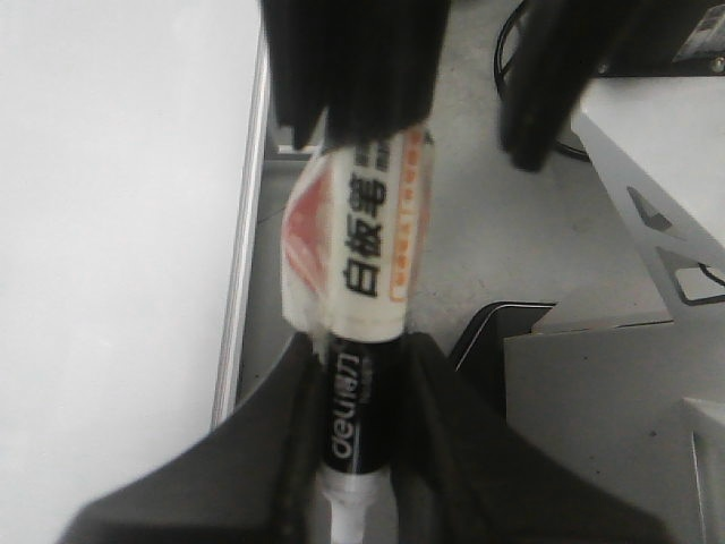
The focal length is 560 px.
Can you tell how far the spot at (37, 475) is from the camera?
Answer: Maybe 26 centimetres.
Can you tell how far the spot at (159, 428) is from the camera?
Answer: Maybe 31 centimetres.
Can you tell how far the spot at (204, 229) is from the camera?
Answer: Maybe 35 centimetres.
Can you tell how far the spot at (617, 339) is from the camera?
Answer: Maybe 57 centimetres.
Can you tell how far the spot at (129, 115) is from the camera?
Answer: Maybe 32 centimetres.
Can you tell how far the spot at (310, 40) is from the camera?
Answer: Maybe 9 centimetres.
